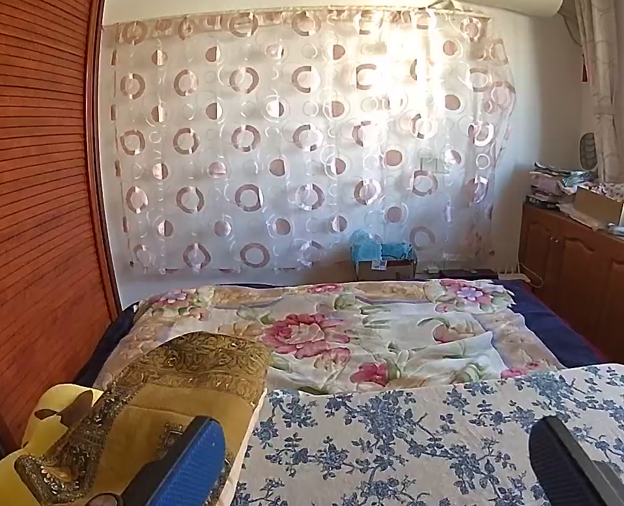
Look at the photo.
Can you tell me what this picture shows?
It shows a bedroom where a bed is covered with floral fabrics and a gold embroidered cloth, with a sheer circle-patterned curtain on the far wall, a wooden cabinet on the right, and two gripper fingers in the foreground.
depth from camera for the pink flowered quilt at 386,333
3.7 feet
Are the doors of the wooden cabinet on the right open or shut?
The cabinet doors are shut.
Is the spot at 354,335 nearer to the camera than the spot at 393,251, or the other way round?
the spot at 354,335
